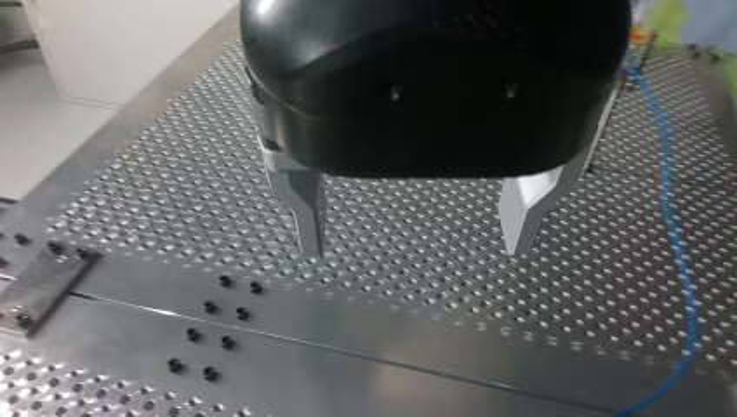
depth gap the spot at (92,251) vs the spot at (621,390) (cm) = 8.6
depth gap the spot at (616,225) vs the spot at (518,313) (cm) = 11.3
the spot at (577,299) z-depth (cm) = 47.1
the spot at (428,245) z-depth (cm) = 52.2
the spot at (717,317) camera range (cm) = 46.6
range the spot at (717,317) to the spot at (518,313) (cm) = 17.8
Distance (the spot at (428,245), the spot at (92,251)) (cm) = 31.4
